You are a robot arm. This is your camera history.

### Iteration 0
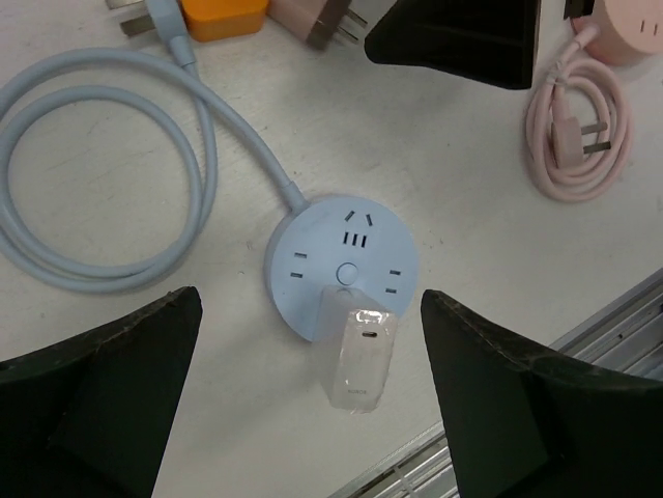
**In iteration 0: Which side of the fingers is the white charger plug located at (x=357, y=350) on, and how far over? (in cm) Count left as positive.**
-2.3

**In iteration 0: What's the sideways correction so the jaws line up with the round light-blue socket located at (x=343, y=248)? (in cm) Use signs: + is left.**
-1.7


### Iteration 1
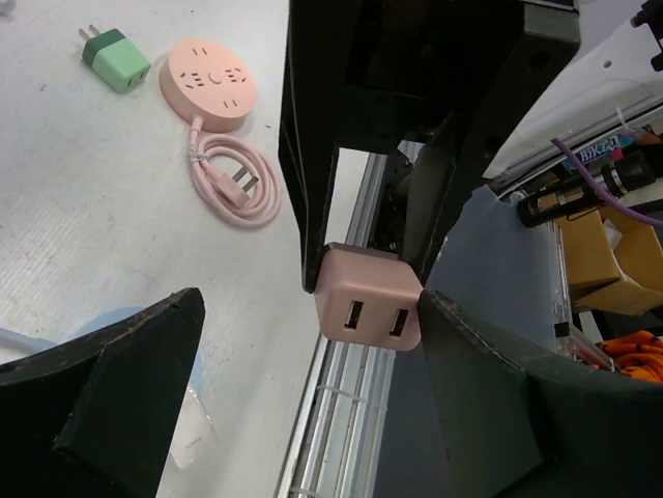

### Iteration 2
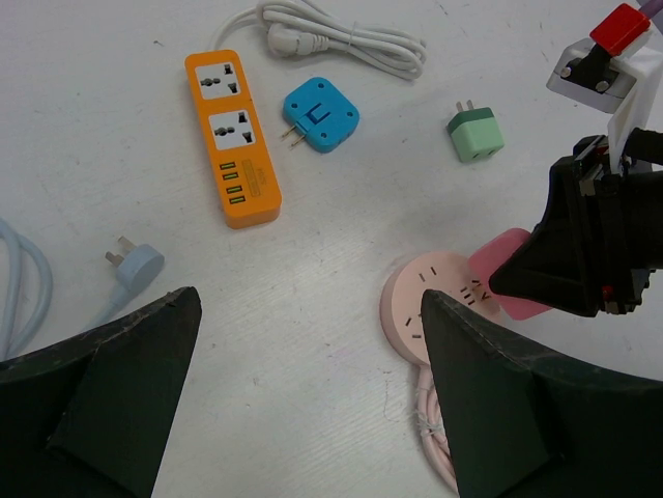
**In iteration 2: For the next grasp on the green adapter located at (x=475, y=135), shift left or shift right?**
right

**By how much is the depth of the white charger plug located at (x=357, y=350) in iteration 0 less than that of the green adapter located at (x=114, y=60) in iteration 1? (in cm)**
16.4

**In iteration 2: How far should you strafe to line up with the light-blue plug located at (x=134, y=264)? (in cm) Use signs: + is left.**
13.7

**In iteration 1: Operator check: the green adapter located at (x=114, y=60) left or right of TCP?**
left

